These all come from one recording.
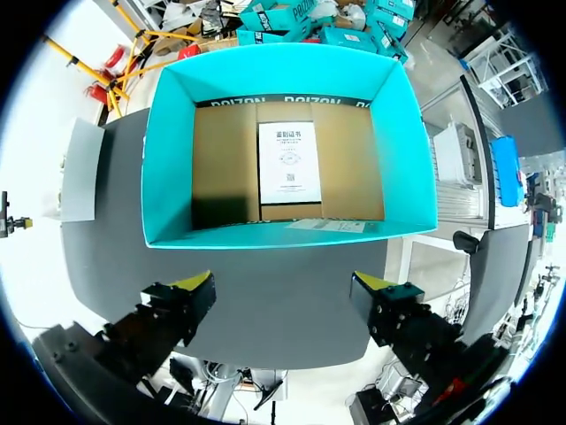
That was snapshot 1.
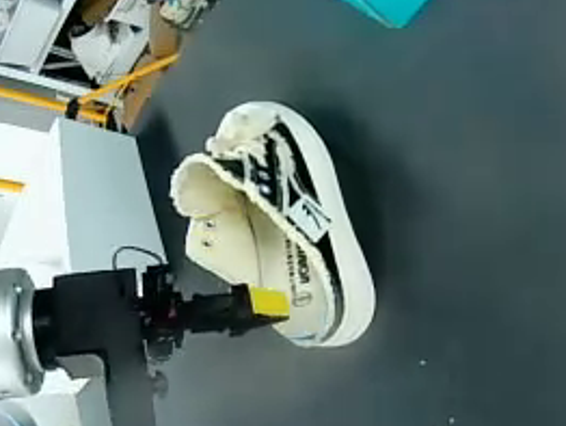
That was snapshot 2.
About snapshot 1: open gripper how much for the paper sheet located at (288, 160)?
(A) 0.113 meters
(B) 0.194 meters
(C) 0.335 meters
A
